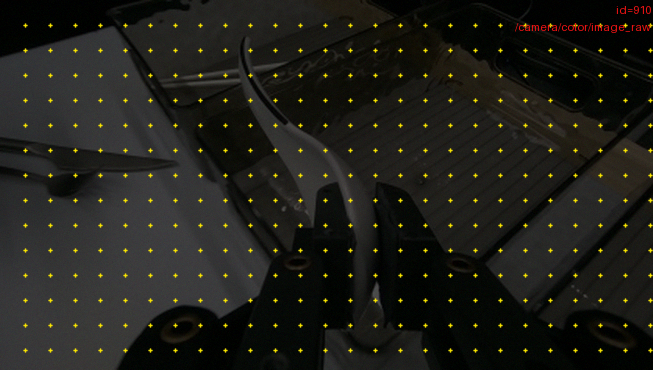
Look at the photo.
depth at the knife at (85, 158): 276 millimeters.
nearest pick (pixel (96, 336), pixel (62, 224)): Pixel (96, 336).
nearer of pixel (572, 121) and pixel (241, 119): Pixel (241, 119).
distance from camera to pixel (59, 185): 261 millimeters.
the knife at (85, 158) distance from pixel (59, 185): 29 millimeters.
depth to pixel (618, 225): 229 millimeters.
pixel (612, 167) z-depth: 246 millimeters.
